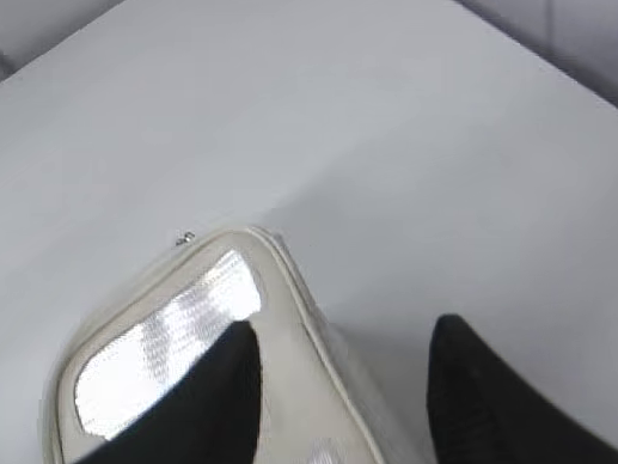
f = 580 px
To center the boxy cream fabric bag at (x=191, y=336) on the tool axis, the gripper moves 7.8 centimeters left and 9.9 centimeters down.
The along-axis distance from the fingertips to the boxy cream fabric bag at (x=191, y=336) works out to 16.3 centimeters.
